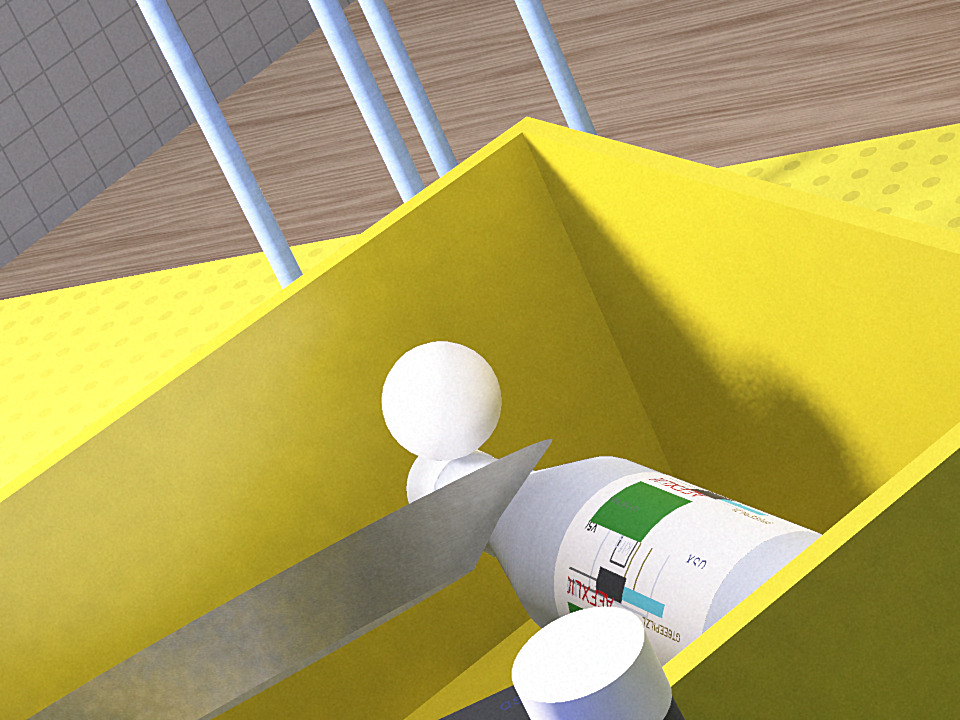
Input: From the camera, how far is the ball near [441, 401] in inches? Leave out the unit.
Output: 34.0
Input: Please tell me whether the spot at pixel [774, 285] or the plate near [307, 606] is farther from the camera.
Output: spot at pixel [774, 285]
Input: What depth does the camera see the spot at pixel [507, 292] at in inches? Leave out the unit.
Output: 37.3
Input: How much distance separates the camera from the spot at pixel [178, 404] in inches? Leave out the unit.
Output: 34.9
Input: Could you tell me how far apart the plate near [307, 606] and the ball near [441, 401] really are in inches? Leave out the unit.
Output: 6.3
